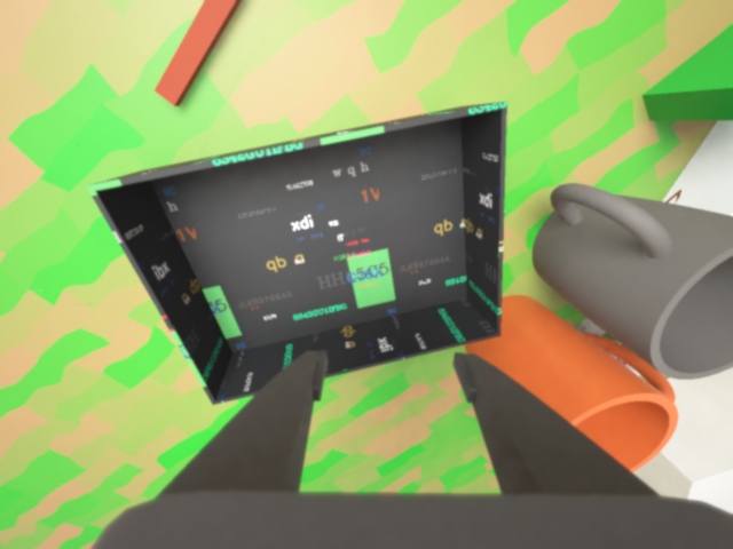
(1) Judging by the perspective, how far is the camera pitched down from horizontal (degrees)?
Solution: ~63°
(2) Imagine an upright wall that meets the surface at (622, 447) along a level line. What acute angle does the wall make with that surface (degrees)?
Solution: ~1°
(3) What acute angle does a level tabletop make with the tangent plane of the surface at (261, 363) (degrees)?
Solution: ~90°
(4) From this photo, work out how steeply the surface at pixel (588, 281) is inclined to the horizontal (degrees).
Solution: ~88°
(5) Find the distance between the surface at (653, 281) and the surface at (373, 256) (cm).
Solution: ~14.7 cm
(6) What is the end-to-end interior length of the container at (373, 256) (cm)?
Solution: ~18.1 cm
